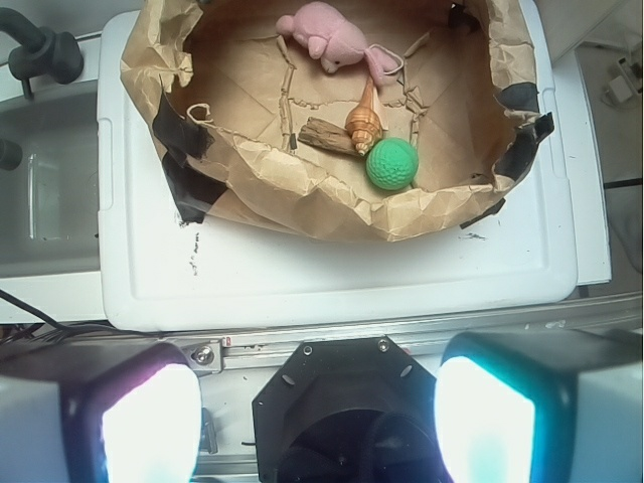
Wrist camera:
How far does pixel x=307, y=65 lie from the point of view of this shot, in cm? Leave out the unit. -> 27.6
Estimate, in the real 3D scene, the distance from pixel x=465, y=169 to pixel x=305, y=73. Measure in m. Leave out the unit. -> 0.154
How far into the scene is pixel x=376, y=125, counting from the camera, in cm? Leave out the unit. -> 25.5
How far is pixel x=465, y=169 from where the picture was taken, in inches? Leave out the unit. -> 10.4
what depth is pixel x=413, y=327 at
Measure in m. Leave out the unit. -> 0.275
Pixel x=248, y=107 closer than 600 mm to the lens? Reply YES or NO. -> YES.
